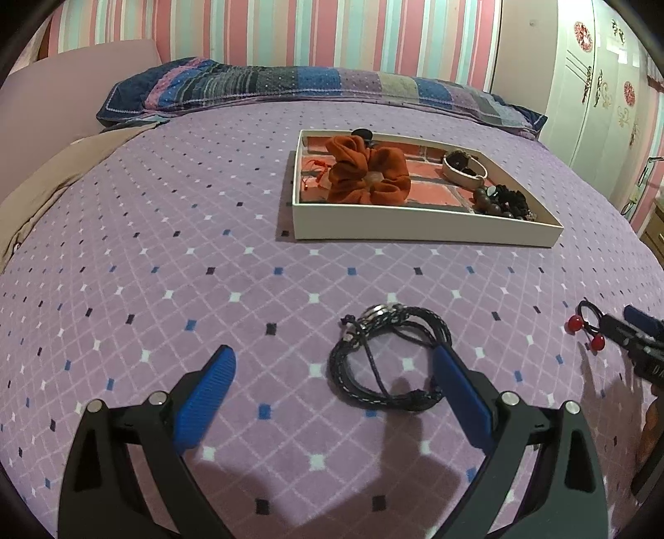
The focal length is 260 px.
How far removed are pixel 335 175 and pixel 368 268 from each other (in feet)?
0.302

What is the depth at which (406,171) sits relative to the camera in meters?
0.232

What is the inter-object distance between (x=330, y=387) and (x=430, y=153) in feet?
1.360

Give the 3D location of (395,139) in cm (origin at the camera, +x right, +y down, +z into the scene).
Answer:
(10.4, -22.1, 37.4)

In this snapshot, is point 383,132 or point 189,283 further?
point 383,132

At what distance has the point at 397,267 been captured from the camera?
0.644 feet

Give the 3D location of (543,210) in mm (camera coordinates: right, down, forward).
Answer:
(293, -86, 259)

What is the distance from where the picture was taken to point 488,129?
0.812m

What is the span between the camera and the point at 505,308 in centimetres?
17.0

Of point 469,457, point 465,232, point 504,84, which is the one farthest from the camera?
point 504,84

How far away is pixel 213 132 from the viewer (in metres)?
0.474

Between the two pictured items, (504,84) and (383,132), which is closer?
(383,132)

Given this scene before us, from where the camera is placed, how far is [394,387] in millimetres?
127

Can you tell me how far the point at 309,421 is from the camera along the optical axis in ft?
0.365

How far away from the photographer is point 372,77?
2.620 feet

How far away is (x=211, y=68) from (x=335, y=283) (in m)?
1.476

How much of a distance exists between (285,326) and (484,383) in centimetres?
11.3

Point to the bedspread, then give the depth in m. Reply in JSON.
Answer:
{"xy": [166, 248], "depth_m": 0.195}
